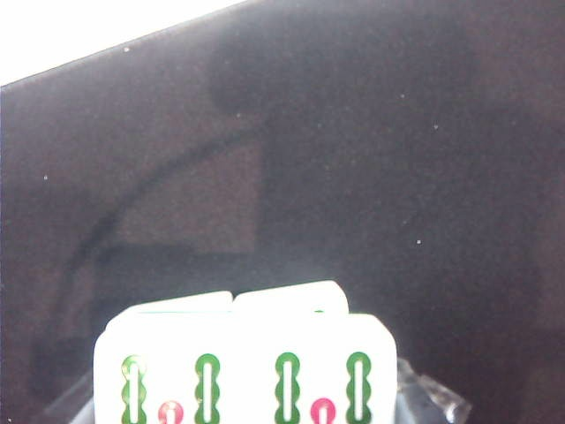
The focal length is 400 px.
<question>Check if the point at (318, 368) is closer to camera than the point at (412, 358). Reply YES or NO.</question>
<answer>YES</answer>
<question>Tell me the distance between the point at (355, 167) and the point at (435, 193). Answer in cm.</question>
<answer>It's about 2.8 cm.</answer>
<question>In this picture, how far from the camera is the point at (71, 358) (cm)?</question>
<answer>Its depth is about 12.9 cm.</answer>
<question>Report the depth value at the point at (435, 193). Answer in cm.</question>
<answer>13.3 cm or so.</answer>
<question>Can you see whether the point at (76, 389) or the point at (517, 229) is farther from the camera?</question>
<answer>It's the point at (517, 229).</answer>
